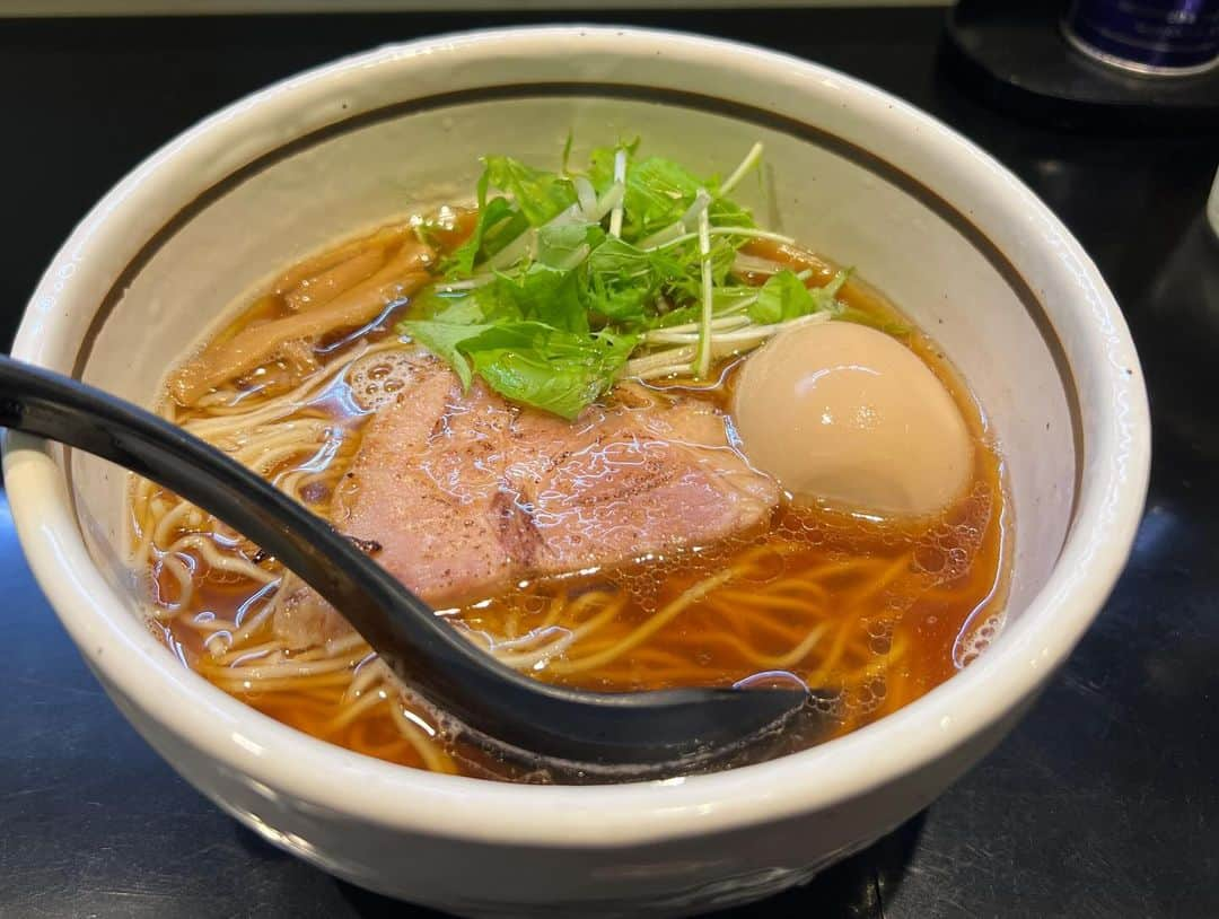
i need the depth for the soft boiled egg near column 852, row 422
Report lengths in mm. 281 mm
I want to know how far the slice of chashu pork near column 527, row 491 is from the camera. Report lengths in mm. 284 mm
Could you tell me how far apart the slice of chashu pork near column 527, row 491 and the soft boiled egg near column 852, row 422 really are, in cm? 6.3 cm
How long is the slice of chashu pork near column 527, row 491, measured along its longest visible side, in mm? 95 mm
